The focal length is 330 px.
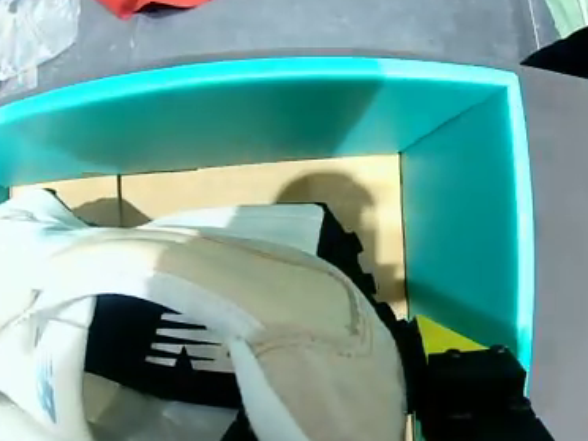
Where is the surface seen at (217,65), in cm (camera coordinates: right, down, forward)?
(-2.7, -4.7, 9.7)

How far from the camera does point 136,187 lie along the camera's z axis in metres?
0.231

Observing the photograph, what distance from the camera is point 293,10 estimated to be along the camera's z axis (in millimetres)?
1002

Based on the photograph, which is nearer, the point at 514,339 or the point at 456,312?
the point at 514,339

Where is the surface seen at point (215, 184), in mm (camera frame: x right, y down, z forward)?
(-55, -24, 229)

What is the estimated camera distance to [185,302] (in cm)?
7.7

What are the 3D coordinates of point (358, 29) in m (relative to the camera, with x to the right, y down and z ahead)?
(0.187, -0.656, 1.005)

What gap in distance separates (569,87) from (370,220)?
0.259 m

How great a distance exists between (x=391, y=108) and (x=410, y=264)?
12.9 cm

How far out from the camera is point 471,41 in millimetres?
998

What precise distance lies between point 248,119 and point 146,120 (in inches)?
1.70

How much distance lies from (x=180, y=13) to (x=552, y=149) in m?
1.224

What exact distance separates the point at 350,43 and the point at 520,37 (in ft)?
2.432

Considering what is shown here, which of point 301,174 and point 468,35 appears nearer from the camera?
point 301,174

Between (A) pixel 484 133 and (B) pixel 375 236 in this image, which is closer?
(A) pixel 484 133

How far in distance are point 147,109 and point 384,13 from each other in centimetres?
117.9

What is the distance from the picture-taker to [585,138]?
0.776ft

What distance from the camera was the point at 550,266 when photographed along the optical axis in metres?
0.242

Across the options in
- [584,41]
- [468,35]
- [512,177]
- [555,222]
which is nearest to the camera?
[512,177]

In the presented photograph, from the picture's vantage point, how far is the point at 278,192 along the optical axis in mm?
229

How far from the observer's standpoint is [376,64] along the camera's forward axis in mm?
95

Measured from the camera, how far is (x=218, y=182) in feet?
0.752

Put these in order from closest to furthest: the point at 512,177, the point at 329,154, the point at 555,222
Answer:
the point at 512,177
the point at 329,154
the point at 555,222
